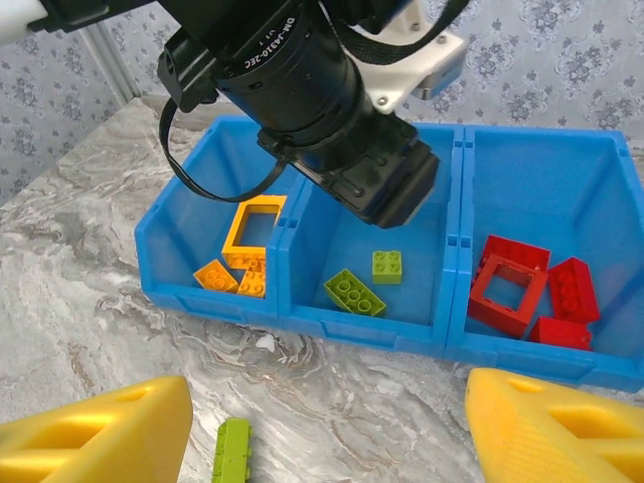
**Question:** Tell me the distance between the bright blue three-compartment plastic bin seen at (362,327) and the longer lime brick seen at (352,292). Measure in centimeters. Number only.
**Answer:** 6.8

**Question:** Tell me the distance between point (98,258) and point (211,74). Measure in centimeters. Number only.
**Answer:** 46.1

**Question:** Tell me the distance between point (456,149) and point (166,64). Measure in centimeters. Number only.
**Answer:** 32.1

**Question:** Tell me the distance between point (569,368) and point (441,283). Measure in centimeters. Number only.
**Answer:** 12.4

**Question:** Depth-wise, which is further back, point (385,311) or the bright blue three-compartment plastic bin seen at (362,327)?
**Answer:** point (385,311)

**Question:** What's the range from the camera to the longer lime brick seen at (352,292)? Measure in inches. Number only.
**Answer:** 16.3

